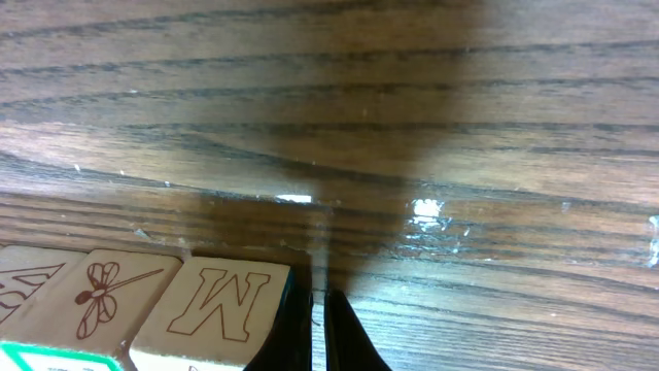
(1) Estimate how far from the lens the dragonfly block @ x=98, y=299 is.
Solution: 9 cm
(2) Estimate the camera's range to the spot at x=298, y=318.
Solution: 7 cm
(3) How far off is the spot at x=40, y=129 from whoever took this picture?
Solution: 8 cm
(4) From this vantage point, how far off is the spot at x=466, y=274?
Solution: 9 cm
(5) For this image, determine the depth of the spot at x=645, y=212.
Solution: 7 cm
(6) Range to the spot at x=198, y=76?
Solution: 7 cm
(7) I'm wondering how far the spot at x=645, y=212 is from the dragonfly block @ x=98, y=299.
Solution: 13 cm
